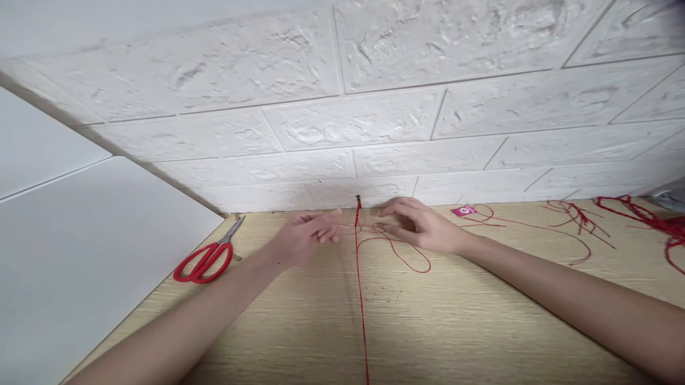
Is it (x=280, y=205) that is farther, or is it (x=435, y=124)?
(x=280, y=205)

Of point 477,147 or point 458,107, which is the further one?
point 477,147

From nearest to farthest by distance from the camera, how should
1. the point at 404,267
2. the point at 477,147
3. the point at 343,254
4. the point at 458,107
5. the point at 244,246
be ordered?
the point at 458,107, the point at 477,147, the point at 404,267, the point at 343,254, the point at 244,246

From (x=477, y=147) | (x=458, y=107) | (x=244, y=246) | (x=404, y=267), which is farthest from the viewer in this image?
(x=244, y=246)

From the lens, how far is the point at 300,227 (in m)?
0.211

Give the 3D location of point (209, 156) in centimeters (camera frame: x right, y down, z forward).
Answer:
(-20.8, -7.2, 25.6)

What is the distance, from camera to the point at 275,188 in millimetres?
319

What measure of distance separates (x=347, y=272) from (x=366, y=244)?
0.067 meters

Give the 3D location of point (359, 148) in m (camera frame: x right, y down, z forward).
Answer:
(0.018, -0.082, 0.238)

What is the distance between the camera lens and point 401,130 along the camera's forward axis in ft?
0.687

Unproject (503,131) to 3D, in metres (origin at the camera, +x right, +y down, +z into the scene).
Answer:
(0.197, -0.101, 0.211)

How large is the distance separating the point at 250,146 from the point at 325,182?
5.20 inches

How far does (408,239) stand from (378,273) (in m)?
0.085

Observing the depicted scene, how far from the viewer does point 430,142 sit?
226 mm

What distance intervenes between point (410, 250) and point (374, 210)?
0.403ft

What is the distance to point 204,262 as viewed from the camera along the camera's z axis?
30.9 centimetres

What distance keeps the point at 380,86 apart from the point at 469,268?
0.341 m

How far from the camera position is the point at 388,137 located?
21.8 cm

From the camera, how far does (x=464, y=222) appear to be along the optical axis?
31.2 centimetres

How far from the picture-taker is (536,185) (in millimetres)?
303

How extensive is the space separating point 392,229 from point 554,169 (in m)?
0.288

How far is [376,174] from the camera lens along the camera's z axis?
28.0 centimetres

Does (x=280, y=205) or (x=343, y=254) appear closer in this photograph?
(x=343, y=254)
